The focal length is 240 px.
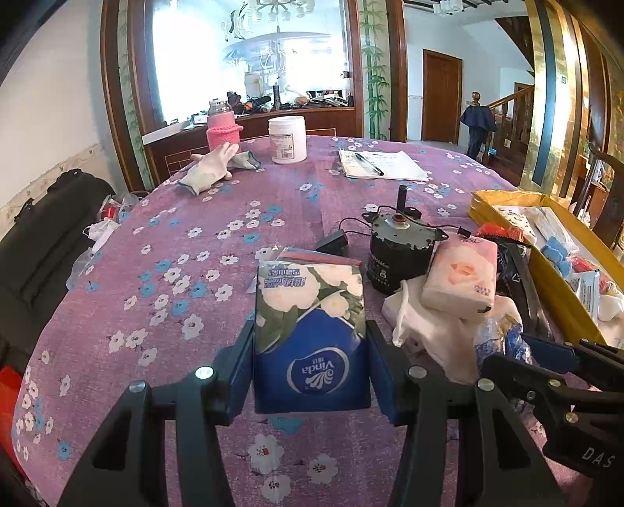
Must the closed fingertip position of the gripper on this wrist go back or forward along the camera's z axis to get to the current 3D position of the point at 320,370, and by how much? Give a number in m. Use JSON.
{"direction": "back", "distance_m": 0.036}

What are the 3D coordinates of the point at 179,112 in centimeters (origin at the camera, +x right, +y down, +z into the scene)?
(-84.4, -97.1, 114.5)

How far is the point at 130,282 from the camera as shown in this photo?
0.772ft

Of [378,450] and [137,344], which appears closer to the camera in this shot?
[378,450]

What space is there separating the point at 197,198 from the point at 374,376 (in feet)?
1.417

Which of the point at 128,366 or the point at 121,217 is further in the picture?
the point at 121,217

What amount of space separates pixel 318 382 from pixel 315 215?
0.849 feet

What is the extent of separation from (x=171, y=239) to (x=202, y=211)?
0.082m

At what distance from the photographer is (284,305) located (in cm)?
10.8

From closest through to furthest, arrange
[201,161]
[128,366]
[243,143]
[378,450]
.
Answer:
[378,450]
[128,366]
[201,161]
[243,143]

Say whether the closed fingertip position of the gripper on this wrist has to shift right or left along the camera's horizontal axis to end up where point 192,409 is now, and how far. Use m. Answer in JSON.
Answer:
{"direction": "left", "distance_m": 0.036}

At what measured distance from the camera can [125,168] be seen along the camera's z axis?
1131mm

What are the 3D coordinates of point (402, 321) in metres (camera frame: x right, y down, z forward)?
(0.060, 0.038, 0.146)

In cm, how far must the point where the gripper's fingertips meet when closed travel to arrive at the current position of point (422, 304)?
8.3

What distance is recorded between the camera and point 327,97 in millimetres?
1029

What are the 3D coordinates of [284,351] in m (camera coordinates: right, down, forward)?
(-0.012, 0.038, 0.097)

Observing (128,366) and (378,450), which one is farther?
(128,366)

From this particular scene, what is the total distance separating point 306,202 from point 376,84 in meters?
1.211

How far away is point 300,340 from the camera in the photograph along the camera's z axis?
0.100 m

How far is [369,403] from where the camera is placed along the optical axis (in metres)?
0.092

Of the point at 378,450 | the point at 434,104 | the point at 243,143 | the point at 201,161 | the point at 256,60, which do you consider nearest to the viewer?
the point at 378,450

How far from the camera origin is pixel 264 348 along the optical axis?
0.098 meters

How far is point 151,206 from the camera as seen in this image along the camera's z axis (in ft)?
1.290

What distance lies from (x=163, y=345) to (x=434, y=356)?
21.5 centimetres

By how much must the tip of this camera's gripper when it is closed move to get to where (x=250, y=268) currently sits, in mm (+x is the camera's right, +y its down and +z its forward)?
(-63, -29, 115)

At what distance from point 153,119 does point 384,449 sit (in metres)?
1.716

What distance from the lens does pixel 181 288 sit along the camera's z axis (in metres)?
0.227
